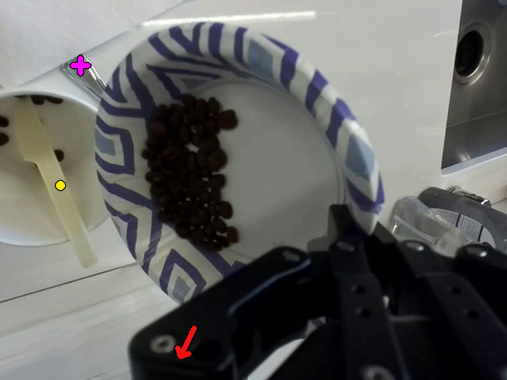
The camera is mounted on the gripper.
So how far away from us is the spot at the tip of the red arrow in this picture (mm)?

83 mm or so.

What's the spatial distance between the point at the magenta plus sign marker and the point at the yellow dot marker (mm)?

Roughly 107 mm in a straight line.

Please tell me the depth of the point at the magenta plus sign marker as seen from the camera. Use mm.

Roughly 303 mm from the viewpoint.

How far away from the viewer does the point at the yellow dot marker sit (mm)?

The point at the yellow dot marker sits about 248 mm away.

